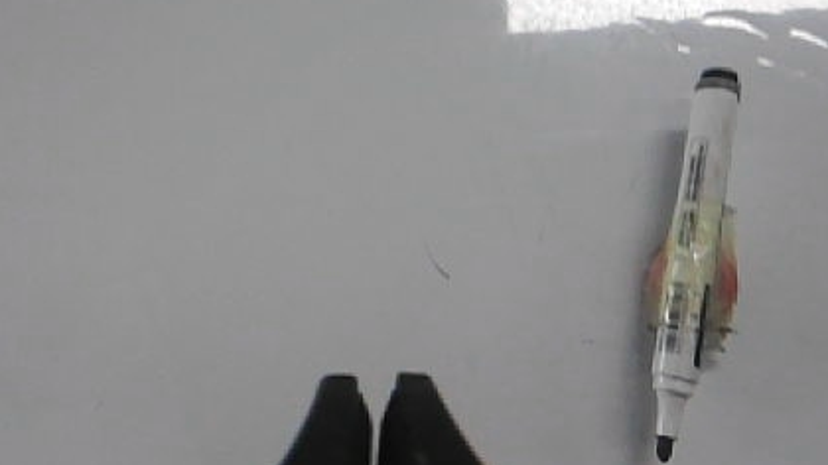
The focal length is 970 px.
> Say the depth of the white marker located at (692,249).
Seen from the camera, the white marker located at (692,249) lies at a depth of 0.326 meters.
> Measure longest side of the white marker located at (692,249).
The longest measurement of the white marker located at (692,249) is around 0.141 meters.
